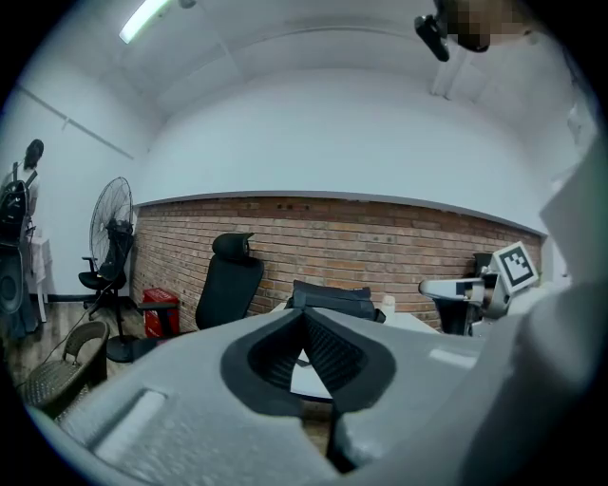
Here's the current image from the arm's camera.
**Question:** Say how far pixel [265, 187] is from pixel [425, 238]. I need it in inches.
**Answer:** 41.8 in

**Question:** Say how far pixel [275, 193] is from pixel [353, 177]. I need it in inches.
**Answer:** 18.6 in

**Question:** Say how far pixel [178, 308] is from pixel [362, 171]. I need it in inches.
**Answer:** 72.1 in

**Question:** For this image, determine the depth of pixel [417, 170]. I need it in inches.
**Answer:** 26.9 in

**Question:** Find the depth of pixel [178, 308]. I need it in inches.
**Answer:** 39.3 in

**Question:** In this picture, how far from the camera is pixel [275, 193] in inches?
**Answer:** 33.5 in

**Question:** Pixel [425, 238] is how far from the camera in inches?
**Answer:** 29.9 in

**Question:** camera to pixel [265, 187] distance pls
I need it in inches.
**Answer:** 32.8 in

